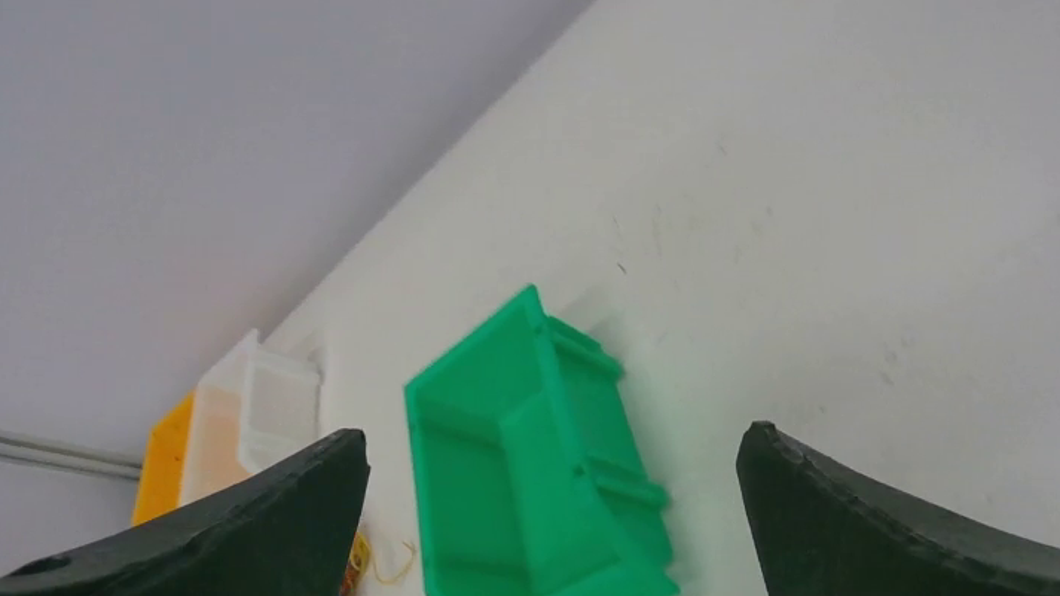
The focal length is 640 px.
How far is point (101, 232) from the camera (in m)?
0.668
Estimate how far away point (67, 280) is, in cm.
69.9
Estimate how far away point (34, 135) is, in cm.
58.1
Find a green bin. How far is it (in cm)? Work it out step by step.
Location: (544, 540)
Edges: (420, 513), (633, 438)
Size in the image = √((633 − 420)² + (513 − 438)²) = 226 px
True size ≈ 13.1 cm
Depth = focal length × true size / size in the image = 640 × 13.1 / 226 = 37.1 cm
